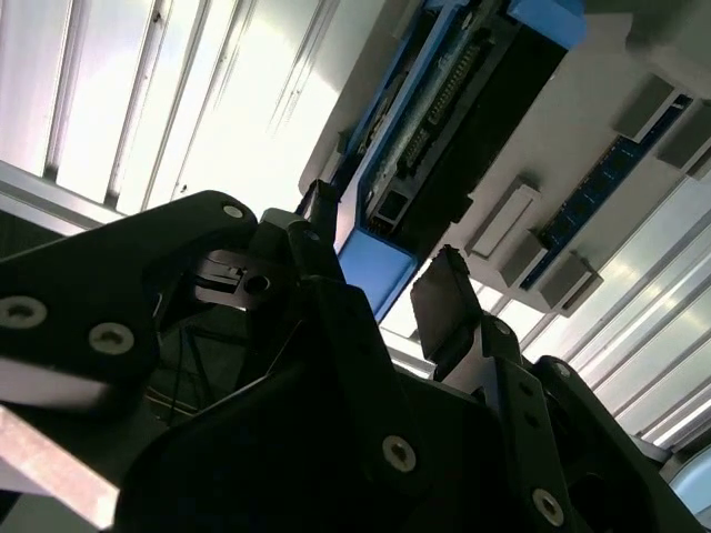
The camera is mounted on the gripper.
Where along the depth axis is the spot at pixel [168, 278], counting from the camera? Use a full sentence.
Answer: The spot at pixel [168, 278] sits 3.3 in from the camera.
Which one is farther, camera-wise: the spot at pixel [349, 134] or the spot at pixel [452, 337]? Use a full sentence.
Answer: Comparing the spot at pixel [452, 337] and the spot at pixel [349, 134], the more distant object is the spot at pixel [349, 134].
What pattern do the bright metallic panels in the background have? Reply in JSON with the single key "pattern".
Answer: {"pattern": "parallel ridges"}
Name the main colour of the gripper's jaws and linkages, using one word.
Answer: Black
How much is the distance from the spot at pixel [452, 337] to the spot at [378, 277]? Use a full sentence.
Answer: The distance separating the spot at pixel [452, 337] and the spot at [378, 277] is roughly 1.1 in.
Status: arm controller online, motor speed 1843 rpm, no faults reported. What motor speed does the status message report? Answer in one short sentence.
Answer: The reported motor speed is 1843 rpm.
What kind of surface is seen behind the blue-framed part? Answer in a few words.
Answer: Shiny, ridged metallic panels
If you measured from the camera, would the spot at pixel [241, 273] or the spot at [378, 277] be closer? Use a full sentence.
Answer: Of the spot at pixel [241, 273] and the spot at [378, 277], the lower depth value goes to the spot at pixel [241, 273].
